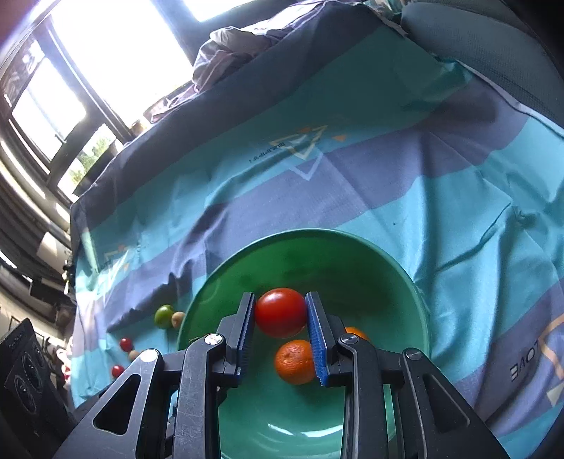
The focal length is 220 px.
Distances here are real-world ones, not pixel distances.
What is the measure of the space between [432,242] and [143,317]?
1.477 ft

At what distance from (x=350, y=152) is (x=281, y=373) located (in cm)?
35.6

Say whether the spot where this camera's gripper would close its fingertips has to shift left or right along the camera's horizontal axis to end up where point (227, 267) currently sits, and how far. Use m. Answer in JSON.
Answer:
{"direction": "left", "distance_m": 0.055}

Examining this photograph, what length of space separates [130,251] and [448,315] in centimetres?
66.8

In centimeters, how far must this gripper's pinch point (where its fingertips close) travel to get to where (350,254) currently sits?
8.0

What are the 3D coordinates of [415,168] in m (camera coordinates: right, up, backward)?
(0.200, 0.110, -0.266)

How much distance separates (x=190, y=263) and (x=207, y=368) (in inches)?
10.44

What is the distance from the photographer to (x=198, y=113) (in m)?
0.472

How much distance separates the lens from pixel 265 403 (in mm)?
177

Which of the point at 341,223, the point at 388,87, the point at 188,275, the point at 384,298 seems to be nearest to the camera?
the point at 384,298

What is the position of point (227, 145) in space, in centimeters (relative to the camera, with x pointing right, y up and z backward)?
(-13.4, 24.3, -49.8)

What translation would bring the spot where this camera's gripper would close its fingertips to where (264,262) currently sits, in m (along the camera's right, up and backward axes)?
(-0.018, 0.016, -0.092)

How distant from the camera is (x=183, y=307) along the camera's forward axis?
0.967ft

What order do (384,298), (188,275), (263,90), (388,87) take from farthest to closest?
(263,90)
(388,87)
(188,275)
(384,298)

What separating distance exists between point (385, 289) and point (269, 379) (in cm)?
14.6

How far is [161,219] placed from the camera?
48.6 cm

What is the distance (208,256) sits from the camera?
1.006ft

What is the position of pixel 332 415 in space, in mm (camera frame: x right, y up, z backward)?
(47, -159, -149)

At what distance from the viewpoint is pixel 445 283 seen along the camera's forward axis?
177mm

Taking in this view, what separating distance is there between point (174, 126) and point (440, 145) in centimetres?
62.6

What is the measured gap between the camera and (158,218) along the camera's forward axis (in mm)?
494

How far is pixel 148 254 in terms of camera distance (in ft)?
1.436

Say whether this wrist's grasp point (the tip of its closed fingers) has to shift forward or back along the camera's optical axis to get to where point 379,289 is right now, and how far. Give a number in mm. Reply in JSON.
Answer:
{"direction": "forward", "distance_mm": 41}

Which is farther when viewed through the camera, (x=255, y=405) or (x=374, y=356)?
(x=255, y=405)

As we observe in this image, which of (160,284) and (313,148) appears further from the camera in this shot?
(313,148)

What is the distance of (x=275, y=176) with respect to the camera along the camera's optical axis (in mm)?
387

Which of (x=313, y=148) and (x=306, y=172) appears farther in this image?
(x=313, y=148)
